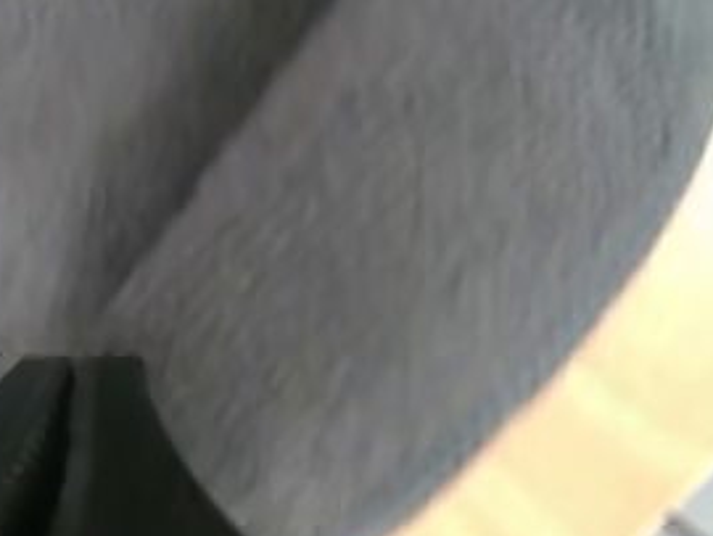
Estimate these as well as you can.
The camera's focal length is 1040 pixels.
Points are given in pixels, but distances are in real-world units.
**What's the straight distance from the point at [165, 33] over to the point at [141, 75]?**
Approx. 0.7cm.

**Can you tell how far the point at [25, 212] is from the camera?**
Approx. 13.6cm.

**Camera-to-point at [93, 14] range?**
Approx. 13.2cm.

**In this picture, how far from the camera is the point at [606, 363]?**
Approx. 17.9cm.

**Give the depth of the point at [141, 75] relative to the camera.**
Approx. 13.8cm.

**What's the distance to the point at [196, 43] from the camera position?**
Approx. 14.0cm.

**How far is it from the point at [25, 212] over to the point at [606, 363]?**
Approx. 9.7cm.

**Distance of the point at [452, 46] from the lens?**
Approx. 13.7cm.

